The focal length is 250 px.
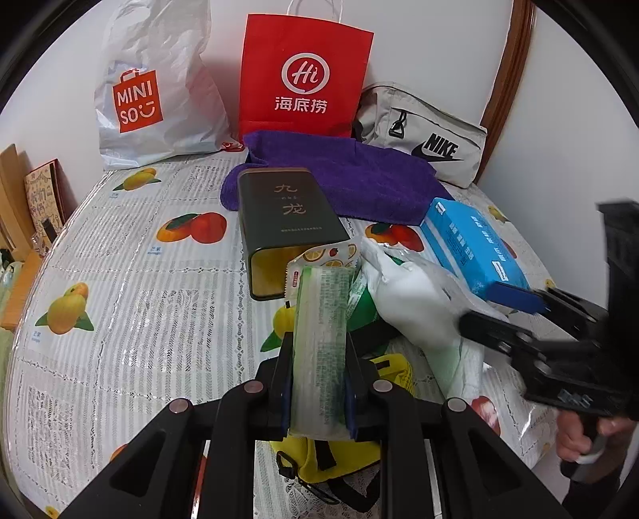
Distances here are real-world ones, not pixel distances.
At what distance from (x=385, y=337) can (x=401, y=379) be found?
45 millimetres

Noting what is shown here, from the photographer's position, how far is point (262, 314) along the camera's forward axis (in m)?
0.20

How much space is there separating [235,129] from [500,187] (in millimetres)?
770

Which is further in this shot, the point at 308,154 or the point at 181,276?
the point at 308,154

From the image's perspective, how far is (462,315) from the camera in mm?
143

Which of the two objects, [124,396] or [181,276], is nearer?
[124,396]

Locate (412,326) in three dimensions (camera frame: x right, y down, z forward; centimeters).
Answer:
(7.6, 3.9, 18.1)

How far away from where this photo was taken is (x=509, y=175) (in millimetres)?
538

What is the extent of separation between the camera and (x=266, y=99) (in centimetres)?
35.2

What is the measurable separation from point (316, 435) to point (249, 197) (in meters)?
0.18

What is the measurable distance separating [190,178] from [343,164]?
0.26 meters

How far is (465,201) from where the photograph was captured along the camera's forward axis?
0.44 m

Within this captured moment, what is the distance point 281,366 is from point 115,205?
0.34m

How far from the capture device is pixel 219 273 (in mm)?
216

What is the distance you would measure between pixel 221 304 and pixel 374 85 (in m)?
0.51

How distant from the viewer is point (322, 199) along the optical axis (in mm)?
210

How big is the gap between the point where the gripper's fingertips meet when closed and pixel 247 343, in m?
0.07

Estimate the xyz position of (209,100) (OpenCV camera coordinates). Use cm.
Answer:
(-17.6, -29.1, 30.0)

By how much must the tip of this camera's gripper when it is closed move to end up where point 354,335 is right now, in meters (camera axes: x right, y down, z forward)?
(0.031, 0.011, 0.060)

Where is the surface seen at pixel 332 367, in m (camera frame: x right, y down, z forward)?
(0.006, 0.034, 0.089)

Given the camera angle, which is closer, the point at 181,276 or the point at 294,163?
the point at 181,276

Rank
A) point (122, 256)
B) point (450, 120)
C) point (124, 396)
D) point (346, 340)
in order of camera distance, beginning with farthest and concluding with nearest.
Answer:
1. point (450, 120)
2. point (122, 256)
3. point (124, 396)
4. point (346, 340)

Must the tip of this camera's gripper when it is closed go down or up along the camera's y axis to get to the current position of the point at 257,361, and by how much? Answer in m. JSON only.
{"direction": "down", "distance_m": 0.027}

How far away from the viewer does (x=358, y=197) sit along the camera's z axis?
0.28 m

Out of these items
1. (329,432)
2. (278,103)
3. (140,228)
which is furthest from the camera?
(278,103)

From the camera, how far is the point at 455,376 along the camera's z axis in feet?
0.50

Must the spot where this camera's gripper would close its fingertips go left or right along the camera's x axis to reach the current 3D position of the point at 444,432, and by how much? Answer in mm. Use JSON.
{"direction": "right", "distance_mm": 41}
